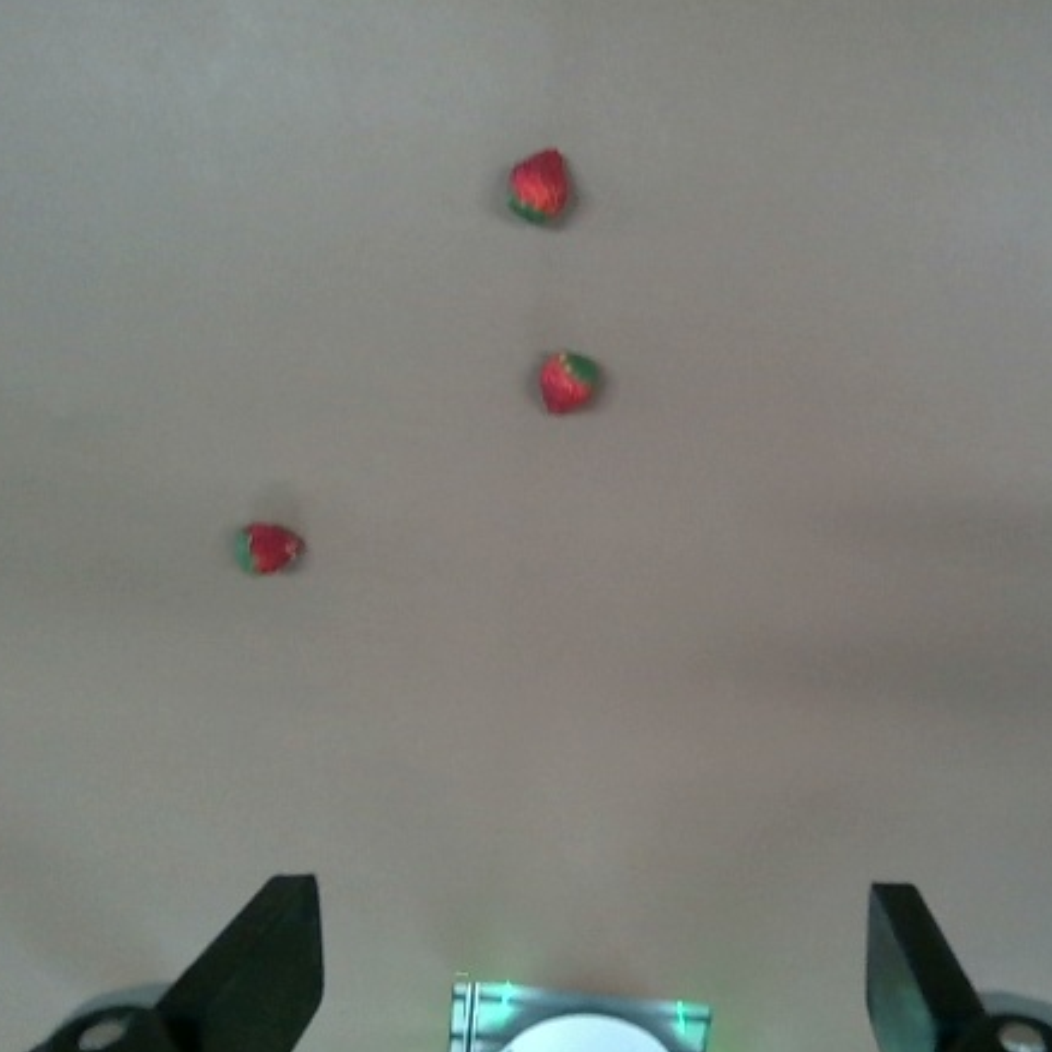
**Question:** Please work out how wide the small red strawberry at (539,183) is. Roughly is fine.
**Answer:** about 3 centimeters

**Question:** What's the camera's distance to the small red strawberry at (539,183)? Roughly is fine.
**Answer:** about 48 centimeters

